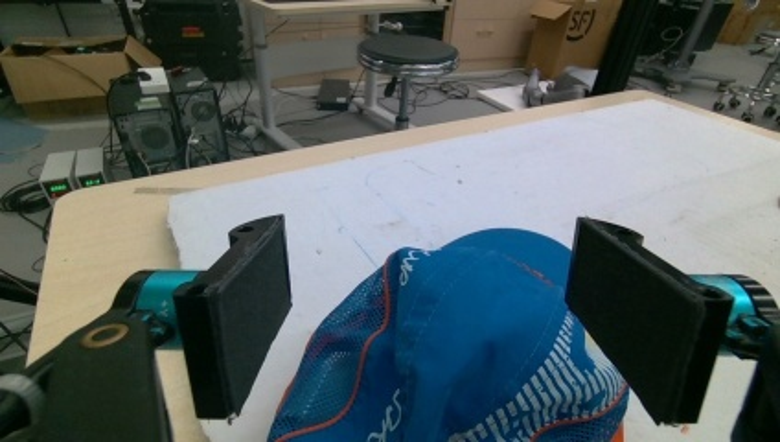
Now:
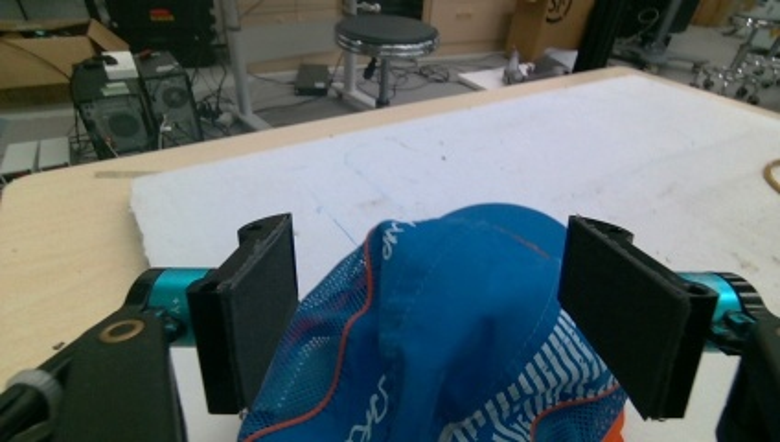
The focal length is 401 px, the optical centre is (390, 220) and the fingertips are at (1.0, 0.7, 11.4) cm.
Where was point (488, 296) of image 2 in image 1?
[492, 323]
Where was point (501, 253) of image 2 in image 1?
[506, 283]
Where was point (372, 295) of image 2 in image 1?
[389, 316]
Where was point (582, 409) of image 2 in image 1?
[578, 428]
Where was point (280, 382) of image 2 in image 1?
[305, 391]
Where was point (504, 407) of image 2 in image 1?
[504, 422]
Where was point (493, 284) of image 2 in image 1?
[498, 312]
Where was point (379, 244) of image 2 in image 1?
[397, 270]
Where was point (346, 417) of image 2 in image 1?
[364, 425]
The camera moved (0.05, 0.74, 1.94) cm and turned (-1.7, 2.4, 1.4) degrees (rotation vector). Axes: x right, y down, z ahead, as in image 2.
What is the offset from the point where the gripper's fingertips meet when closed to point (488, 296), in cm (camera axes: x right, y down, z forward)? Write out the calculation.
Match in image 1: (492, 323)
Lens distortion: small
Without the rotation = (492, 323) rotated by (1.7, -2.4, -1.4) degrees = (476, 307)
Disparity in x = 476 - 488 = -12 px
Pixels from centre = 476 - 390 = 86 px
Depth = (focal length * move right - pixels from centre * move ahead) / disparity = (401 * 0.05 - 86 * 1.94) / (-12) = (20.05 - 166.84) / (-12) = -146.79 / (-12) = 12.2 cm
Right of the camera = (x - centre x) * depth / focal length = (488 - 390) * 12.2 / 401 = 3.0 cm
Down from the camera = (y - centre y) * depth / focal length = (296 - 220) * 12.2 / 401 = 2.3 cm
From the fingertips = (right, down, depth) - fingertips = (3.0, 2.3, 12.2) - (1.0, 0.7, 11.4) = (2.0, 1.6, 0.8) cm
Would the fingertips close on that exact spot? maybe
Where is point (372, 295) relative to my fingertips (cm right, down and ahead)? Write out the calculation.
Match in image 1: (389, 316)
Lens distortion: small
Without the rotation = (389, 316) rotated by (1.7, -2.4, -1.4) degrees = (374, 304)
Disparity in y = 304 - 295 = 9 px, too small to triangulate
Estimated depth ~ 15.8 cm
Right of the camera = (x - centre x) * depth / focal length = (372 - 390) * 15.8 / 401 = -0.7 cm
Down from the camera = (y - centre y) * depth / focal length = (295 - 220) * 15.8 / 401 = 3.0 cm
From the fingertips = (right, down, depth) - fingertips = (-0.7, 3.0, 15.8) - (1.0, 0.7, 11.4) = (-1.7, 2.3, 4.4) cm
Would the fingertips close on that exact spot? no
